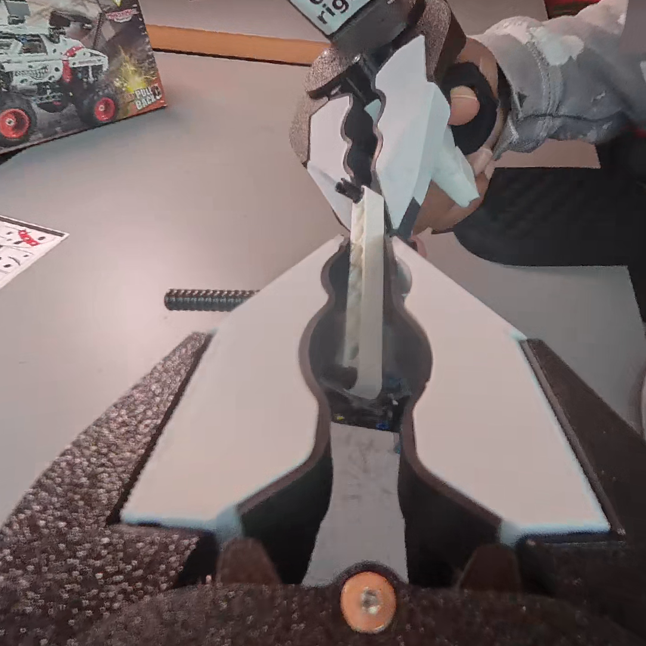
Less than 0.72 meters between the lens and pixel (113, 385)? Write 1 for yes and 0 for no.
1
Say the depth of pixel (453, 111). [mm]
193 millimeters.
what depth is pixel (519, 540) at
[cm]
6.2 centimeters.
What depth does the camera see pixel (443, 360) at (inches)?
3.5 inches.
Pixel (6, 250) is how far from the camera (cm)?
40.0 centimeters.
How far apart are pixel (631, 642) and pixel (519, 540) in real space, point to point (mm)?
16 millimeters.
